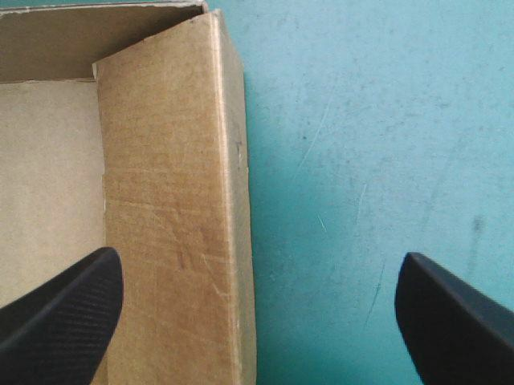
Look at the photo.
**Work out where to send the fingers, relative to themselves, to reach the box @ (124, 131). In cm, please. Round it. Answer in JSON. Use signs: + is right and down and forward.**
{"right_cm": -7, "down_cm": -2, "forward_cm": 9}

